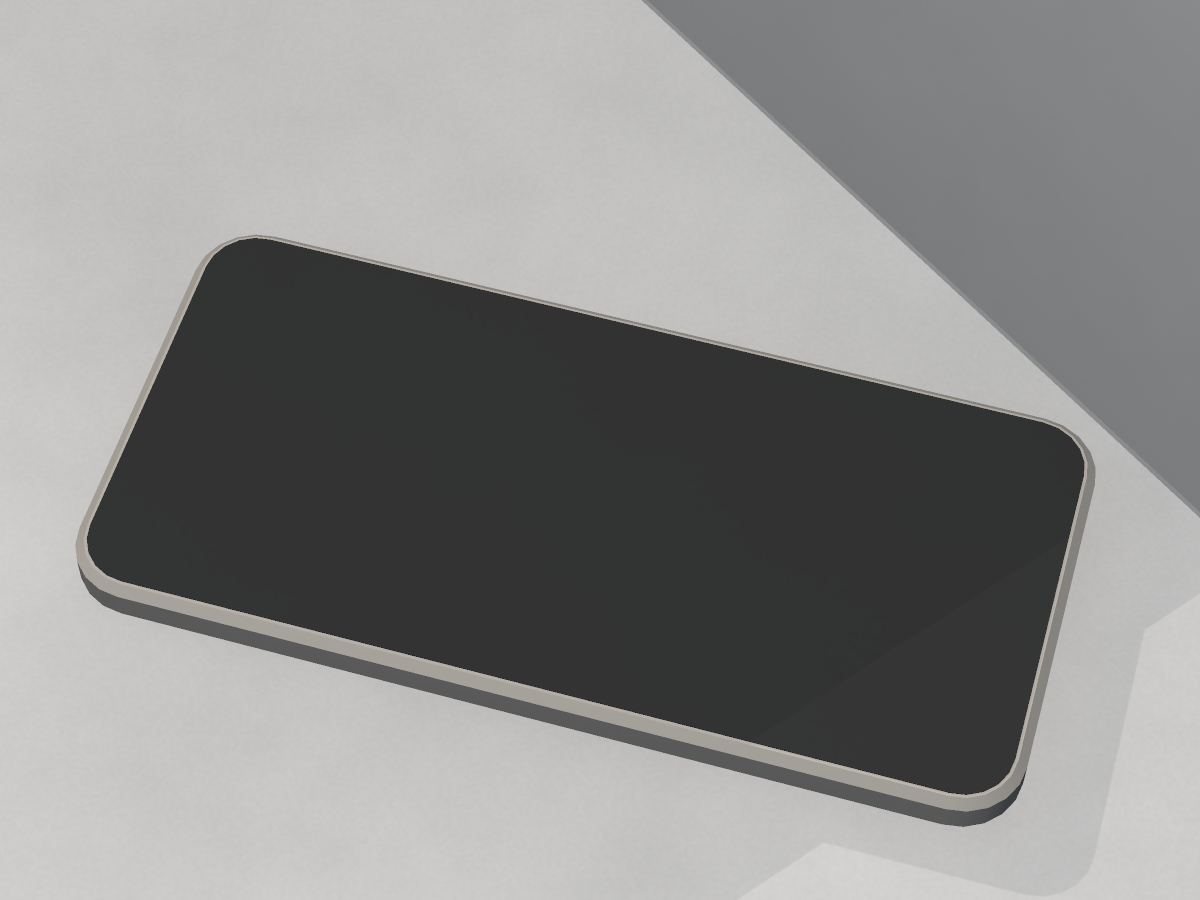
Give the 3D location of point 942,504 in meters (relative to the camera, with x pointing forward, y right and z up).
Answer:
(0.497, 0.054, -0.009)

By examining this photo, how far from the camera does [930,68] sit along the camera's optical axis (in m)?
1.013

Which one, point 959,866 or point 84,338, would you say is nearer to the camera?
point 959,866

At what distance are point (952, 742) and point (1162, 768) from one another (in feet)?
0.111

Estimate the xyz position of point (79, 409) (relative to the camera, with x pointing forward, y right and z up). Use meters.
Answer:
(0.516, -0.086, 0.007)

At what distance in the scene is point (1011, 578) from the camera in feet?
1.605

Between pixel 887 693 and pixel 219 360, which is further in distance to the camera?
pixel 219 360

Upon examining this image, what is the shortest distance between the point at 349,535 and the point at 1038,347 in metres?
0.593

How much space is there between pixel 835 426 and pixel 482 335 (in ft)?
0.196

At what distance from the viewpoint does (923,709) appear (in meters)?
0.476

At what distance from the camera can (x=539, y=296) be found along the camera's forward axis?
1.737 ft

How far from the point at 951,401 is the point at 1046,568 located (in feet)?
0.112

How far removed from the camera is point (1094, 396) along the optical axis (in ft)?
3.416

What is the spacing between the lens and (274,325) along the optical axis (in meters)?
0.515

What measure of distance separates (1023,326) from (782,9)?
0.136 meters

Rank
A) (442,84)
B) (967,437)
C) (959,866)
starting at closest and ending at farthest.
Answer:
(959,866), (967,437), (442,84)

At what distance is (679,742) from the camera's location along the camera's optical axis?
475mm

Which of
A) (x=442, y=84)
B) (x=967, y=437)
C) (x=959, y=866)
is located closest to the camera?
(x=959, y=866)

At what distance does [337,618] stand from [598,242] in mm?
90

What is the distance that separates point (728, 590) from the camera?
488 mm

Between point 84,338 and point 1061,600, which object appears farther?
point 84,338

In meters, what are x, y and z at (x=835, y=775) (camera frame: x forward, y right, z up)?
(0.471, 0.035, -0.049)

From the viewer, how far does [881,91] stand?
3.432 ft
